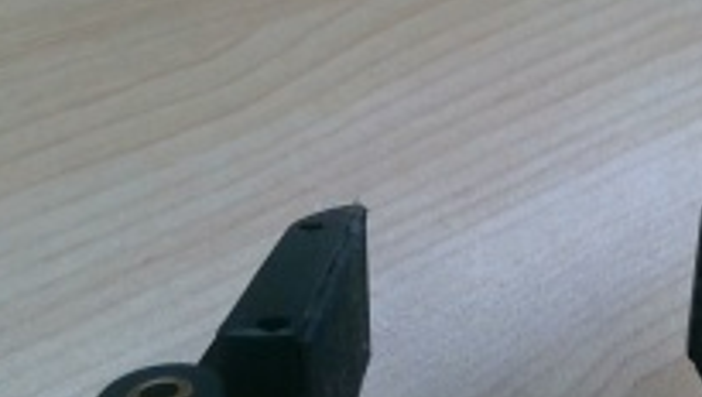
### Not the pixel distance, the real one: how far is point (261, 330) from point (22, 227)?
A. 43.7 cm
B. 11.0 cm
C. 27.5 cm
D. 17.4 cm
B

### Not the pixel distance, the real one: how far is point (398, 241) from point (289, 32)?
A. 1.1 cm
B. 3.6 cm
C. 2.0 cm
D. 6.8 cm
D

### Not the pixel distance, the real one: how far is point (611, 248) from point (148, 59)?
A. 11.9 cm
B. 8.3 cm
A

